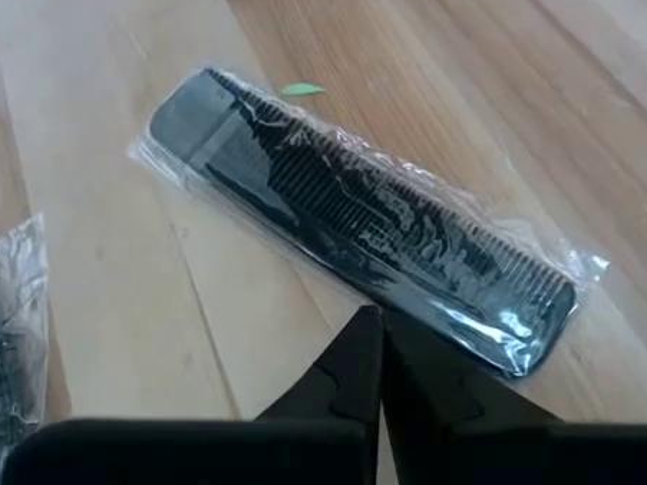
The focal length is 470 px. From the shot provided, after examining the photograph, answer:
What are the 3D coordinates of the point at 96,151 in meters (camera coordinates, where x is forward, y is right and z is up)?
(0.150, -0.072, 0.029)

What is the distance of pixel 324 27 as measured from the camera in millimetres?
142

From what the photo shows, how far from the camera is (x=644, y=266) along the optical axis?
0.326 ft

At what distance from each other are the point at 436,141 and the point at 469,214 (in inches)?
0.87

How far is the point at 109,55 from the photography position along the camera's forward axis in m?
0.162

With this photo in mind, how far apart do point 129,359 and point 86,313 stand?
0.020m

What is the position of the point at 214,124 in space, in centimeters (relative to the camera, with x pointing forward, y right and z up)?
(14.0, -3.2, 3.5)

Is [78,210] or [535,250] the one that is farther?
[78,210]

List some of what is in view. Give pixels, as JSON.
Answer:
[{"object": "clear sleeve", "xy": [365, 220]}]

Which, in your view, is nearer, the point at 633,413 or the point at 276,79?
the point at 633,413

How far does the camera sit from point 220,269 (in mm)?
126

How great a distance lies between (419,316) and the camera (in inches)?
4.25

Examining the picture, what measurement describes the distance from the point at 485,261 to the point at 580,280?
0.068 ft

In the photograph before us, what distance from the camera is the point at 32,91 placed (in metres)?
0.167

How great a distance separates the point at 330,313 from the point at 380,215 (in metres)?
0.028

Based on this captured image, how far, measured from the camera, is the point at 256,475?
37 millimetres

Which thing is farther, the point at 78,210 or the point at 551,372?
the point at 78,210

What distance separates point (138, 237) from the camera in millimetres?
136
